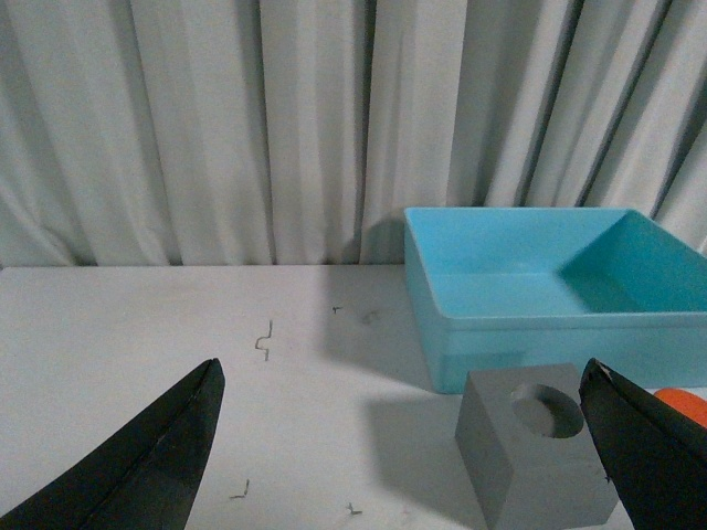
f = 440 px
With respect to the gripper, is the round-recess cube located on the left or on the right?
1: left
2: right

2

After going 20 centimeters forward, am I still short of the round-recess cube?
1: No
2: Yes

1

